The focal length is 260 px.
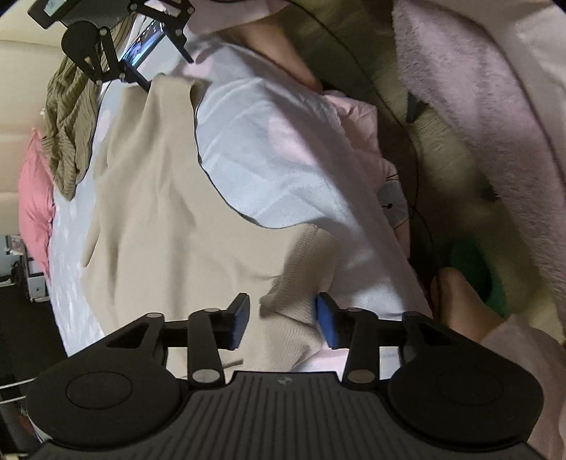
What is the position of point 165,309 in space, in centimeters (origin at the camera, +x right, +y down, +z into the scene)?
(-13.3, 7.7, 26.8)

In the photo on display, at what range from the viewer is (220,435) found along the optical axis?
4.3 centimetres

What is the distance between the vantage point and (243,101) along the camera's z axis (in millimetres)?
214

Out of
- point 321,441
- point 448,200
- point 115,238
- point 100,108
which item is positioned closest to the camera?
point 321,441

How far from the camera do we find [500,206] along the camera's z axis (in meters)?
0.46

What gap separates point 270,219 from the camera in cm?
20.4

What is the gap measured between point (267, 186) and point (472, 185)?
53.1cm

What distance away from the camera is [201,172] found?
233 millimetres

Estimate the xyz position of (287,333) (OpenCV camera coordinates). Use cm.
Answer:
(0.1, 5.8, 16.1)

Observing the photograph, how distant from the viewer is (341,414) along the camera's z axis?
4.9 cm

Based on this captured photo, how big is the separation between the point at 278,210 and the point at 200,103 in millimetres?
144

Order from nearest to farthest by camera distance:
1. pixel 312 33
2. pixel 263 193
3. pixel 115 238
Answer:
pixel 263 193
pixel 115 238
pixel 312 33

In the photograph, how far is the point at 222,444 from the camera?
0.133ft

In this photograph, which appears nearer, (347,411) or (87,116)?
(347,411)

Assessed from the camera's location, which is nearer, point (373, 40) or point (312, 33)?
point (373, 40)

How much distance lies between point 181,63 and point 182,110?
0.08 m

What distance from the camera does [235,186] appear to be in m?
0.22

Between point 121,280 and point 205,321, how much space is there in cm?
32.0

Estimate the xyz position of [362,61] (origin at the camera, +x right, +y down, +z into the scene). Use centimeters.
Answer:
(22.5, -51.8, 62.3)

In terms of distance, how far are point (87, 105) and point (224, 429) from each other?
0.64 metres

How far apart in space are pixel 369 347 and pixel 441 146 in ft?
2.01

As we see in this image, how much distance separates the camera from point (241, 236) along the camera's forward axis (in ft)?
0.69

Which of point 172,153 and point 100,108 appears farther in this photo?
point 100,108
